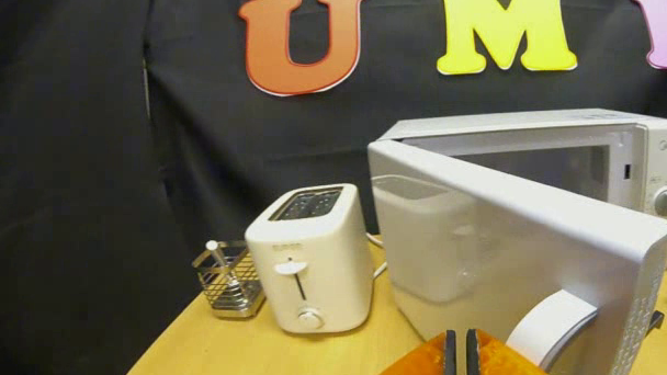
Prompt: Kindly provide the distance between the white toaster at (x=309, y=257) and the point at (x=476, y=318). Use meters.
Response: 0.210 m.

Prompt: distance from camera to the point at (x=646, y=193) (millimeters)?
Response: 295 mm.

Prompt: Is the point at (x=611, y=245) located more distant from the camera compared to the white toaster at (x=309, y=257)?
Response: No.

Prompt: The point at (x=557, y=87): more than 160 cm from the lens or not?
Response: No.

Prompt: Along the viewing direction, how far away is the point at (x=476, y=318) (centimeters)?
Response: 19.7 cm.

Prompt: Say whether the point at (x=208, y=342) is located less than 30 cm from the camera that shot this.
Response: No.

